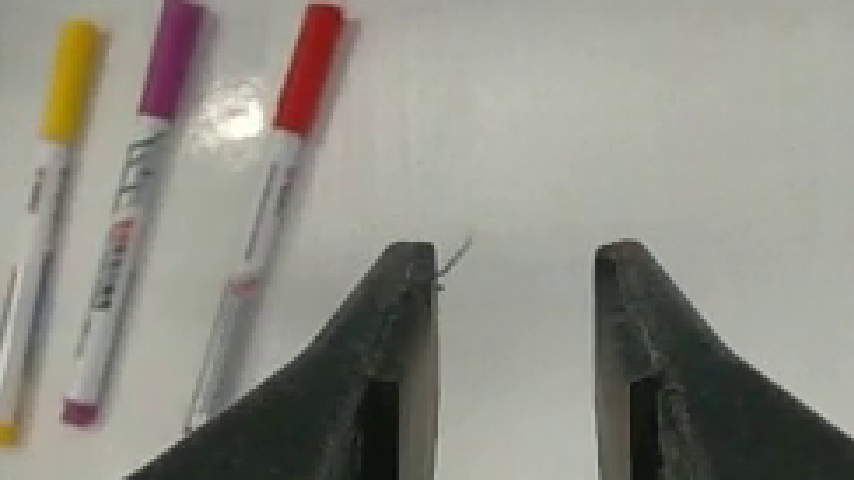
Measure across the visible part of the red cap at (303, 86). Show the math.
True size ≈ 4.1 cm
Opposite edges: (289, 132), (328, 5)
Apparent size = √((328 − 289)² + (132 − 5)²) = 133 px
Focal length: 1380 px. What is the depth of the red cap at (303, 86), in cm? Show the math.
Depth = focal length × true size / apparent size = 1380 × 4.1 / 133 = 42.5 cm
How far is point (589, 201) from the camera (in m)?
0.391
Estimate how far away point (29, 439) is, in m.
0.439
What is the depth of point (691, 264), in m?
0.376
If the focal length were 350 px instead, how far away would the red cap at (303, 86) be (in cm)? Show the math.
Depth = focal length × true size / apparent size = 350 × 4.1 / 133 = 10.8 cm
